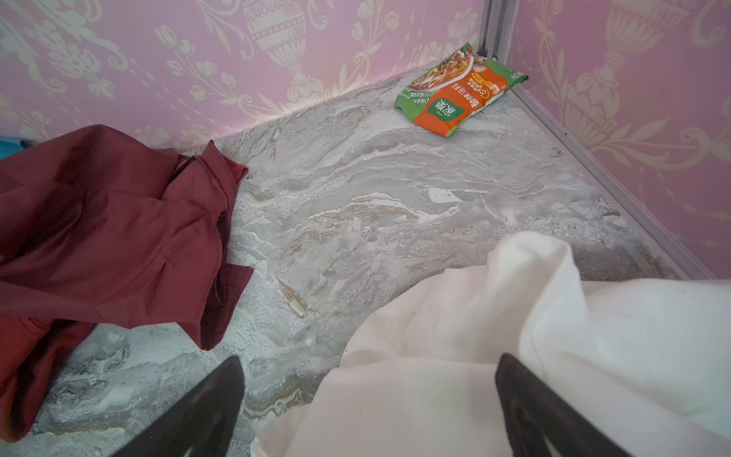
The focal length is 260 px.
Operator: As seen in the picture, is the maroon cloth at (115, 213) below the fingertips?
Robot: No.
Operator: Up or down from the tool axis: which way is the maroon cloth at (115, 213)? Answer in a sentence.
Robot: In the gripper frame, the vertical direction toward the maroon cloth at (115, 213) is down.
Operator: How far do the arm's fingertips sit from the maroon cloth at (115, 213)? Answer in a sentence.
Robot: Measured from the fingertips, the maroon cloth at (115, 213) is 35.1 centimetres away.
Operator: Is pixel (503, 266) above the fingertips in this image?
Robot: Yes.
